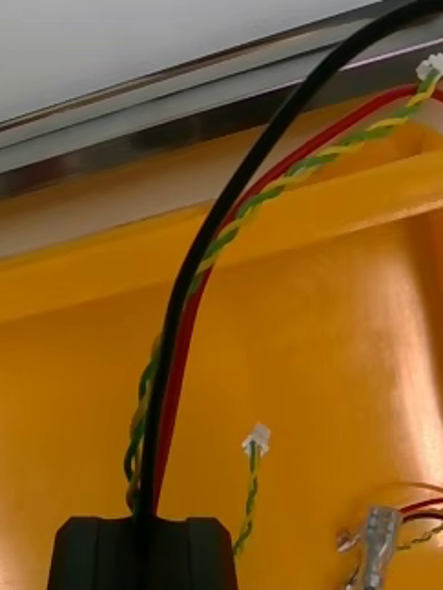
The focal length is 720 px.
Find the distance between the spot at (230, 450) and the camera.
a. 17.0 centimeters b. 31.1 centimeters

b.

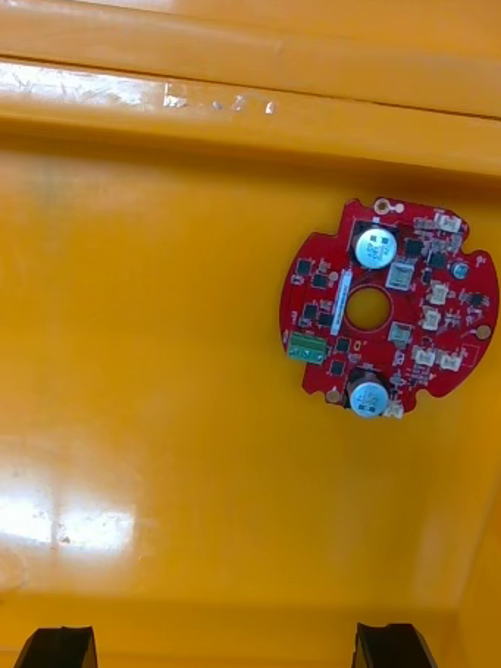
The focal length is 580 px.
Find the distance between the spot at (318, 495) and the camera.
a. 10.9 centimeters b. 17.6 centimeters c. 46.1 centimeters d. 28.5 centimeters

d.

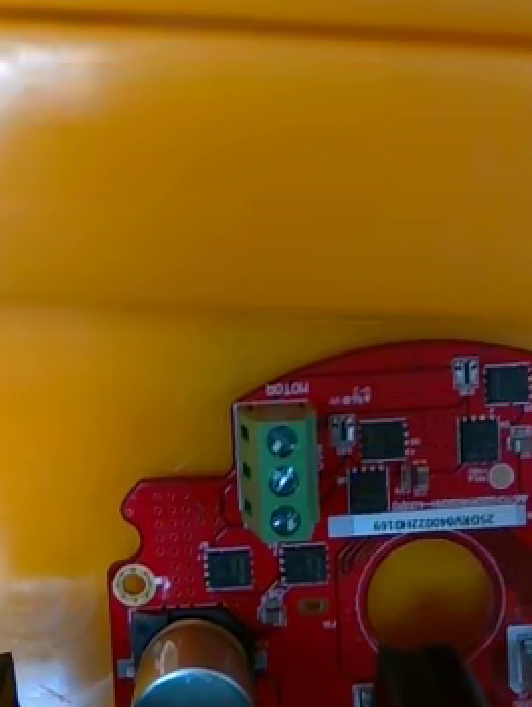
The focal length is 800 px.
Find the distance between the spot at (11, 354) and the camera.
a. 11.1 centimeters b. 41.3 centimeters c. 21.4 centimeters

a.

